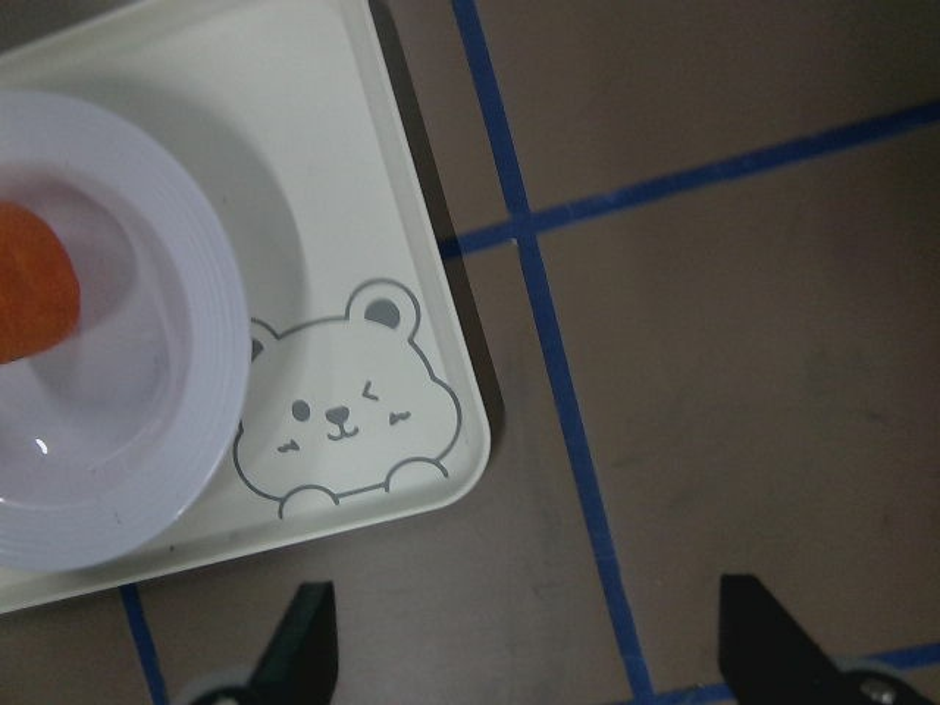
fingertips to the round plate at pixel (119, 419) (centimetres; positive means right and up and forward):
(-18.9, 0.4, 18.2)
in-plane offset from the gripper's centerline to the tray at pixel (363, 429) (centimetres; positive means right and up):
(-6.5, 0.2)
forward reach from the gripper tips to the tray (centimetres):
16.7
